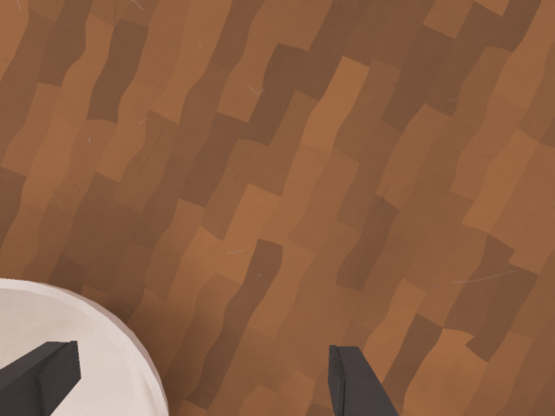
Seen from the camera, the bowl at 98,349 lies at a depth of 5.3 in.
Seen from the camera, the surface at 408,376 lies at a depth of 5.3 in.
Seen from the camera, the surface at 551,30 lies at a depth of 4.8 in.
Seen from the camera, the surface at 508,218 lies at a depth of 5.0 in.
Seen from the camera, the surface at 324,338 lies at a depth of 5.3 in.
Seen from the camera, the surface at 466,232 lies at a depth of 5.1 in.
